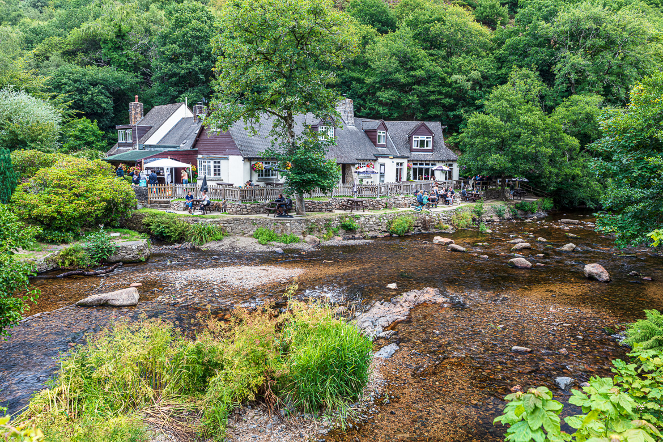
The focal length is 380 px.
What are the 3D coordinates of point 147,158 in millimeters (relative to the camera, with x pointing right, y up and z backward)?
(-15563, 5252, -32188)

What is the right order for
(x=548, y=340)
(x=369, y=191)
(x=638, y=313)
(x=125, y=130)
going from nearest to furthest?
(x=548, y=340)
(x=638, y=313)
(x=369, y=191)
(x=125, y=130)

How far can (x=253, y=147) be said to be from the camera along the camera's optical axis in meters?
28.9

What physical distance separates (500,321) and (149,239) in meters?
16.9

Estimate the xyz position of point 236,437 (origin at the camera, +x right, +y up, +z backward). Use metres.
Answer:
(-1.50, -3.43, -6.02)

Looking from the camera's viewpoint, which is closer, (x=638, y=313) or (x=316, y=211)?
(x=638, y=313)

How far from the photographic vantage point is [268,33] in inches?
794

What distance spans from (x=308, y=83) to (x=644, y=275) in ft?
59.4

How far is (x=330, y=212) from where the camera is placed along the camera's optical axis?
24750 millimetres

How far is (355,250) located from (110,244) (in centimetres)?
1137

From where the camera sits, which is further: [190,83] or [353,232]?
[190,83]

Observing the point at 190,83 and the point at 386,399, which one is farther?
the point at 190,83

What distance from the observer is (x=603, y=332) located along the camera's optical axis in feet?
33.2

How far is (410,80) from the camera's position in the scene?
47.7 meters

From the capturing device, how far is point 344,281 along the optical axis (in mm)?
14273

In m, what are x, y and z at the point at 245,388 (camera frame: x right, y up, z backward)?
(-1.42, -2.77, -6.29)

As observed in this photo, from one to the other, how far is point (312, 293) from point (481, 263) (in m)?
8.57

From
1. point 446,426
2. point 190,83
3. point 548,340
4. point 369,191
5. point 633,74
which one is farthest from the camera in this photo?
point 190,83

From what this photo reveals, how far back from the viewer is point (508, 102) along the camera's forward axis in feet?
104

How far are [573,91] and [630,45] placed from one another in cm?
579

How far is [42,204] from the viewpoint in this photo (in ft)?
54.9

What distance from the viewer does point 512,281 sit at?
47.9 feet

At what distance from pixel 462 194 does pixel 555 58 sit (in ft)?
71.5
